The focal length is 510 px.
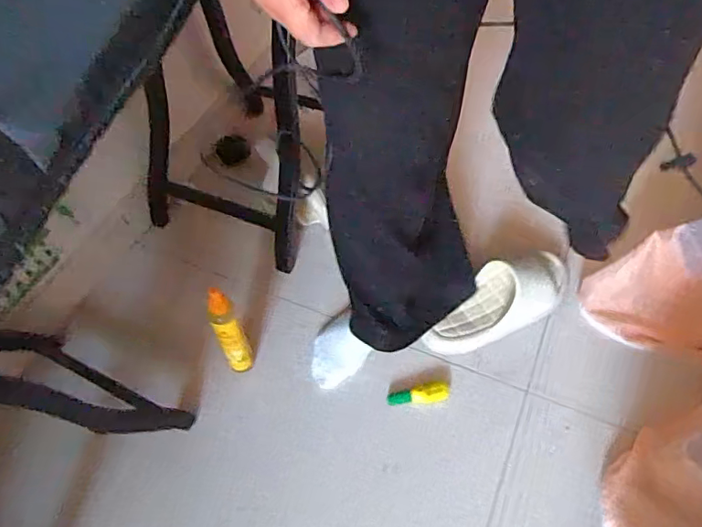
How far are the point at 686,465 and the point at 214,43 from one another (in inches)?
41.75

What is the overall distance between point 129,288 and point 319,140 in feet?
1.565

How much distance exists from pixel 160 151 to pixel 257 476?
2.071 feet

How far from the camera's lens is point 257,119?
3.746 feet

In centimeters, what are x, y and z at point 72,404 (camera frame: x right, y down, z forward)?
(-48.9, 24.8, 86.2)

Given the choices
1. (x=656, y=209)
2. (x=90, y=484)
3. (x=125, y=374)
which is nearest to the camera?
(x=90, y=484)

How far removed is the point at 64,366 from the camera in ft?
2.809

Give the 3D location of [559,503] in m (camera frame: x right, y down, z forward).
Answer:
(0.296, 0.342, 0.734)

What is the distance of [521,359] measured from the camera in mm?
868

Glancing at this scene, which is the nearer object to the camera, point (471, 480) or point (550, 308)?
point (471, 480)

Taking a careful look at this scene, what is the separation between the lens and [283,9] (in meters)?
0.378

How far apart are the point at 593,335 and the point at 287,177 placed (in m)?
0.580

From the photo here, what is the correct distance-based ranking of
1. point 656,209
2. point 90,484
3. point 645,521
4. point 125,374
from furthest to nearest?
point 125,374 > point 656,209 > point 90,484 > point 645,521

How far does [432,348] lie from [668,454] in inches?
13.71

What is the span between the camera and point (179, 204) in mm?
1060

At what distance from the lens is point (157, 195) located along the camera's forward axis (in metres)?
1.021

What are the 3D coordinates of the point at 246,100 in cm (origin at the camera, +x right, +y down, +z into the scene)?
(-22.8, -35.2, 111.7)

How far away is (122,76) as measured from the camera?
39.4cm

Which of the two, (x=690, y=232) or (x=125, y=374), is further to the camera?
(x=125, y=374)

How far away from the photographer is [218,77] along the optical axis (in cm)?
106.3

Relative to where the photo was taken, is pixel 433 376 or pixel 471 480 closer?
pixel 471 480

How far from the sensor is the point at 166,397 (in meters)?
1.004

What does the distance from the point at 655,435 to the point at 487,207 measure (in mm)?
467
